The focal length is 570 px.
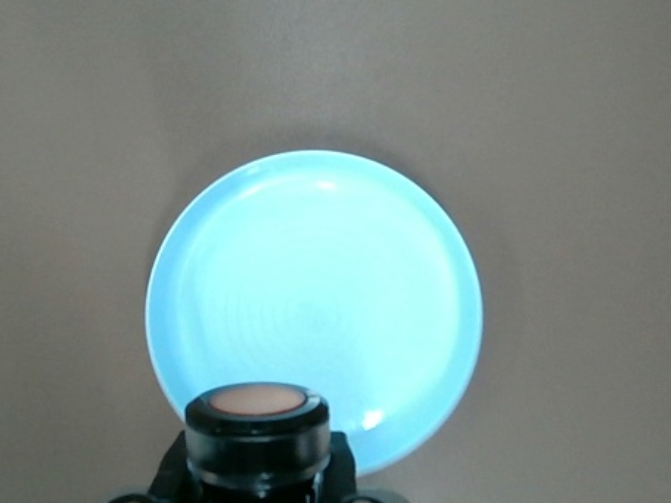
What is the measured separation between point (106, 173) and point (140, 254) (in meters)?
0.050

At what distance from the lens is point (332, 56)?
1.049ft

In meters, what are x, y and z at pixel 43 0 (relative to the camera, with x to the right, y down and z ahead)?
(-0.161, -0.138, 0.306)

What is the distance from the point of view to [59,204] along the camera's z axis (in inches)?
12.51

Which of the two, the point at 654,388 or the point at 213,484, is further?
the point at 654,388

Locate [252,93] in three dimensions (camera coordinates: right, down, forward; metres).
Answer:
(-0.046, -0.088, 0.319)

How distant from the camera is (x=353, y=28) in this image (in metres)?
0.319

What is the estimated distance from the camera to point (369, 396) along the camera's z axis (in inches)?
13.23

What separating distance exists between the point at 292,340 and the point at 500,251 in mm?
131

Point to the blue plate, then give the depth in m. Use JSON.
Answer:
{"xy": [314, 300], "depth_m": 0.329}

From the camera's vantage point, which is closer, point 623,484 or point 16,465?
point 16,465

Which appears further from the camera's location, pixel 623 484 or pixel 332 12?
pixel 623 484

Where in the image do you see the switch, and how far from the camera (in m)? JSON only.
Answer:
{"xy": [257, 443], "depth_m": 0.120}

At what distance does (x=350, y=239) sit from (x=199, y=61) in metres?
0.130

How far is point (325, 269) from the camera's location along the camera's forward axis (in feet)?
1.074

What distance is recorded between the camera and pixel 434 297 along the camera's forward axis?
331mm

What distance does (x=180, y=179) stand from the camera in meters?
0.321

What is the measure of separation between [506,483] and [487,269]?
0.438ft

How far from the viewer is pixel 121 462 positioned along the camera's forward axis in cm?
33.6
